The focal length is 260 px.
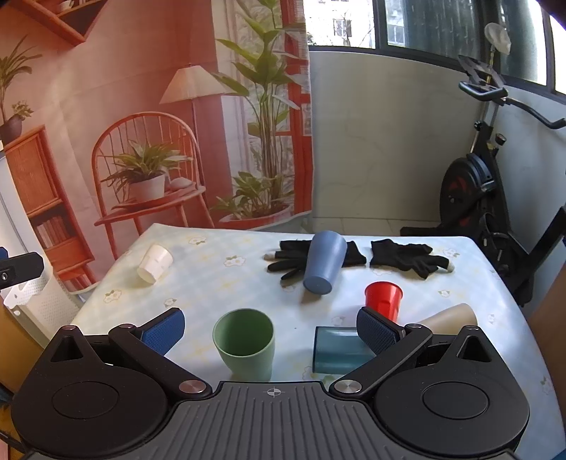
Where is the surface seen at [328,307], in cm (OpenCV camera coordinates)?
(9.8, 10.2, 43.3)

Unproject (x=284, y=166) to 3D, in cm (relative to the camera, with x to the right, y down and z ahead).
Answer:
(5.7, -34.2, 109.0)

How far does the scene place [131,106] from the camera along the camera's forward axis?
701 mm

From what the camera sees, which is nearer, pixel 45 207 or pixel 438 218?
pixel 45 207

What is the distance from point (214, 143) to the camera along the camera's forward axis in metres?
0.918

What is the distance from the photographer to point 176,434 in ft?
0.131

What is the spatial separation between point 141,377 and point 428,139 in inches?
62.57

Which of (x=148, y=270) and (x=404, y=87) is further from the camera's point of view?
(x=404, y=87)

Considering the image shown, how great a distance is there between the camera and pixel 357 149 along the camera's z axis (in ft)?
4.279

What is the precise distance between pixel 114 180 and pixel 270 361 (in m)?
0.843

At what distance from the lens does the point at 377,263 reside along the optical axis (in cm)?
50.2

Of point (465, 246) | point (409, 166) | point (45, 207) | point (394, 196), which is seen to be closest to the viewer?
point (465, 246)

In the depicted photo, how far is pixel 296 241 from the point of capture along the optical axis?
565mm

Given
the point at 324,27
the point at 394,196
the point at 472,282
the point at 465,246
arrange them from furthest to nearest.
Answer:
the point at 394,196, the point at 324,27, the point at 465,246, the point at 472,282

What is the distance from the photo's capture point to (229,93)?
2.737 ft

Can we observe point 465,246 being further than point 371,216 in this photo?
No

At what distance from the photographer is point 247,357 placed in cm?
25.9

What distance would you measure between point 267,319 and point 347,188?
1.297 m

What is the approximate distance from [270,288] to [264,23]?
36.92 inches

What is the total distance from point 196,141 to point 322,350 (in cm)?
84.1

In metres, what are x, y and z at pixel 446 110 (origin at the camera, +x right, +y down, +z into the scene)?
(0.969, -0.748, 1.068)

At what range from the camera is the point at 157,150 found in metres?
0.830

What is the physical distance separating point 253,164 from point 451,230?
1040mm
